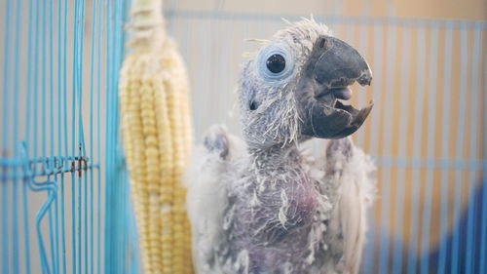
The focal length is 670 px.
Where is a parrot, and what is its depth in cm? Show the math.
Position in the image: (277, 168)
Opposite edges: (255, 273), (321, 23)
Size in the image = sqrt((321 - 255)^2 + (273 - 23)^2) = 259 px
Real size ≈ 13.5 cm
Depth = focal length * real size / size in the image = 670 * 13.5 / 259 = 34.9 cm
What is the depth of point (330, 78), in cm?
31.1
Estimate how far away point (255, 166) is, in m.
0.35
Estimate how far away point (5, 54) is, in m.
0.26
